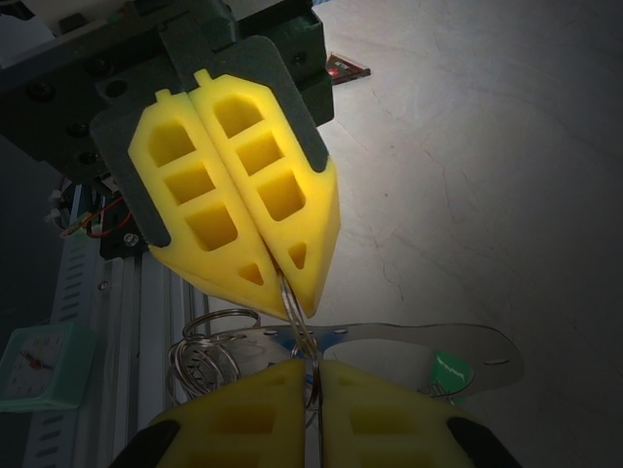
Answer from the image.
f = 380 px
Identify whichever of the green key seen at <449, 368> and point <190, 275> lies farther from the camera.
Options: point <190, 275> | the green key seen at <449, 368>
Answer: the green key seen at <449, 368>
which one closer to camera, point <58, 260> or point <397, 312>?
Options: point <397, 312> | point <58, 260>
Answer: point <397, 312>
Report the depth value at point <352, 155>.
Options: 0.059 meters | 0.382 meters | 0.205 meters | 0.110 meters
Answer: 0.382 meters
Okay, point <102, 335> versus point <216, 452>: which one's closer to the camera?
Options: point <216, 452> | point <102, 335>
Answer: point <216, 452>
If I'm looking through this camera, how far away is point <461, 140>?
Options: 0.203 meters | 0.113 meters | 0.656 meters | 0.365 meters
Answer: 0.365 meters
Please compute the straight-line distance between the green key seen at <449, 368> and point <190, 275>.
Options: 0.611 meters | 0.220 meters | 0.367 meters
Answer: 0.220 meters
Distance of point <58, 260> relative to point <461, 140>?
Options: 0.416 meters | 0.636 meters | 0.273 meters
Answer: 0.416 meters
